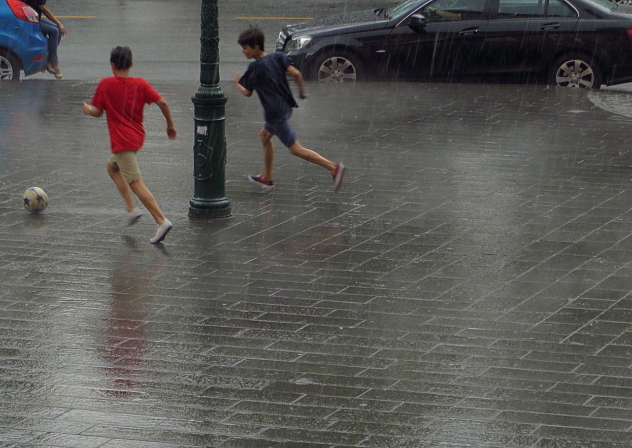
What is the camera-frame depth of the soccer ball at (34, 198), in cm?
1431.6
